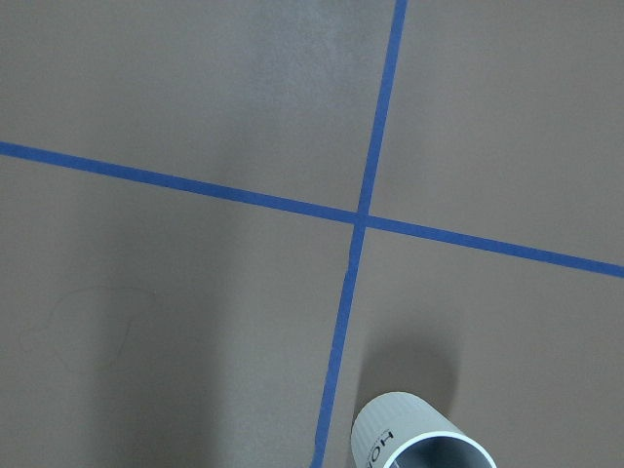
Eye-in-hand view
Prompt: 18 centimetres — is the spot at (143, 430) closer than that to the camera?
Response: No

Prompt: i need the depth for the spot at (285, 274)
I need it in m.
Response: 0.37 metres or so.

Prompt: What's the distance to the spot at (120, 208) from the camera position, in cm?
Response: Somewhere near 35 centimetres.

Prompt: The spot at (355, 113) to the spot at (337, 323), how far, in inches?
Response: Straight line: 7 inches.

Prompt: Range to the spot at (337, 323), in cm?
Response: Maybe 37 centimetres.

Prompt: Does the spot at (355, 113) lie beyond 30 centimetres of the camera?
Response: Yes

